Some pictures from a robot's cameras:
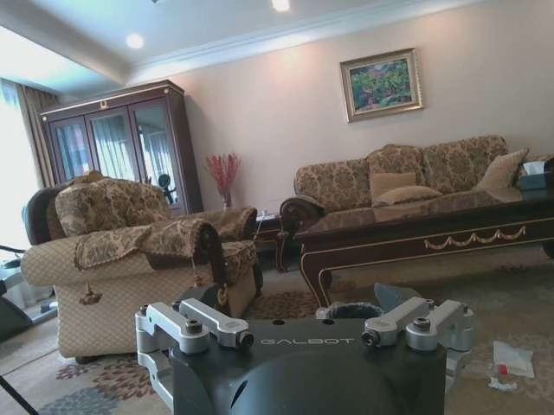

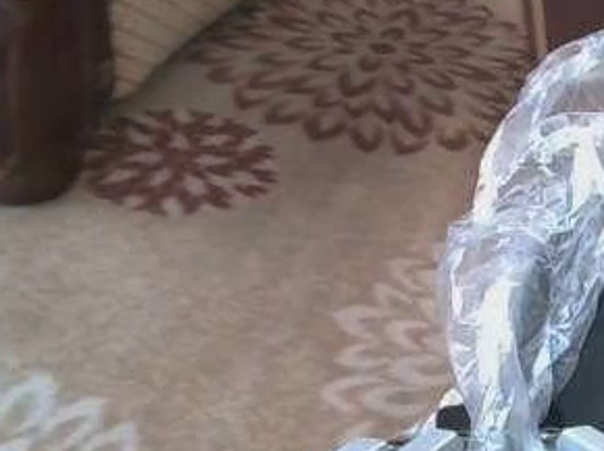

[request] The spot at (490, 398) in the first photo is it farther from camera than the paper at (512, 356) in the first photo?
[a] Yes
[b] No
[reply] [b]
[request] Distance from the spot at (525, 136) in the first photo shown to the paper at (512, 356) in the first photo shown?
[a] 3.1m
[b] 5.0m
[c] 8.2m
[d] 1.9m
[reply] [a]
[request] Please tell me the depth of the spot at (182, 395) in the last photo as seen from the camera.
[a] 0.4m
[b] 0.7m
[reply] [b]
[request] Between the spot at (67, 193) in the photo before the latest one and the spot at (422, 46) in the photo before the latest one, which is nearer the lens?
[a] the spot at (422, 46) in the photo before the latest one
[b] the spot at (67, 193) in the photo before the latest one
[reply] [b]
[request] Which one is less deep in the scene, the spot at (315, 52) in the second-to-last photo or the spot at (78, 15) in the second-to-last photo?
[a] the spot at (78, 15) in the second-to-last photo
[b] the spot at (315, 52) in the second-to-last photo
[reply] [a]
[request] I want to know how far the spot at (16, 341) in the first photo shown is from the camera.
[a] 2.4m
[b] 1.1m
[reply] [a]
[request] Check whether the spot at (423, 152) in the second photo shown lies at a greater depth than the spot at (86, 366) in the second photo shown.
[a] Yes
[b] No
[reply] [a]
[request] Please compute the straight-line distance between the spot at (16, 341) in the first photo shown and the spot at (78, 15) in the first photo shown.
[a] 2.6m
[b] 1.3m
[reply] [a]
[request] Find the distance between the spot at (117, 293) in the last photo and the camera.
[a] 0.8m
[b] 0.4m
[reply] [a]
